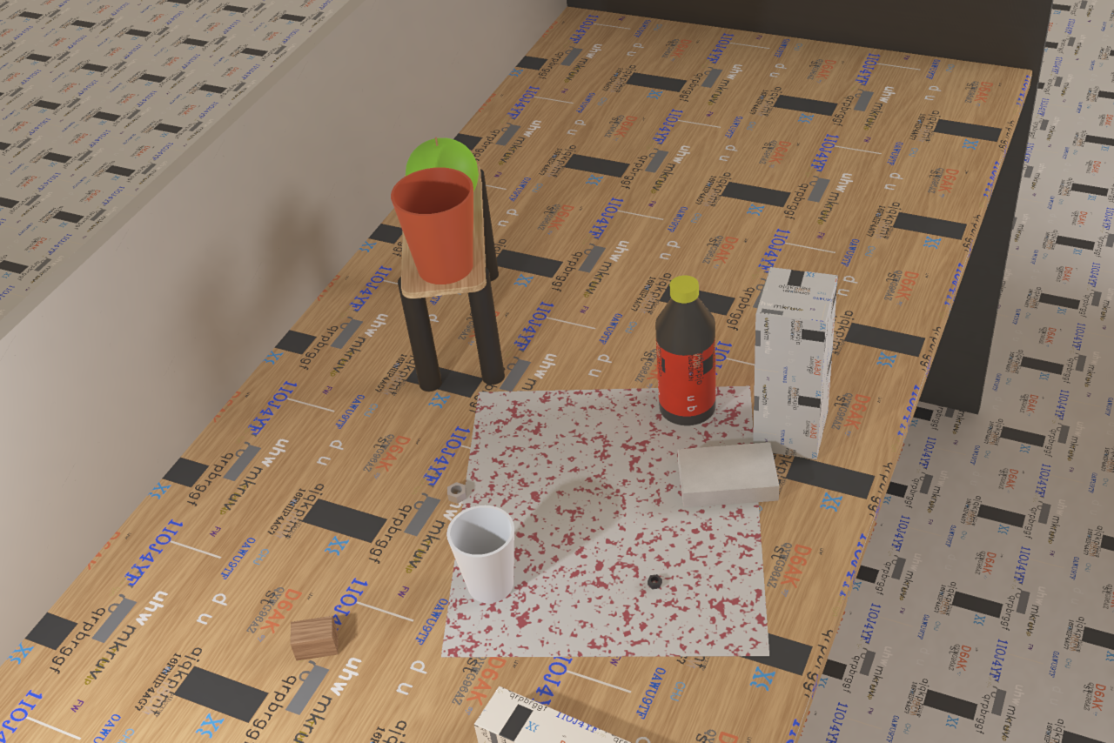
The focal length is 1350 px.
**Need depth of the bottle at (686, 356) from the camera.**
1.43 m.

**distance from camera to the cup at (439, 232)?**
1.41 m.

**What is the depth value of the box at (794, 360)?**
1.36 m.

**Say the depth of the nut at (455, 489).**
1.45 m.

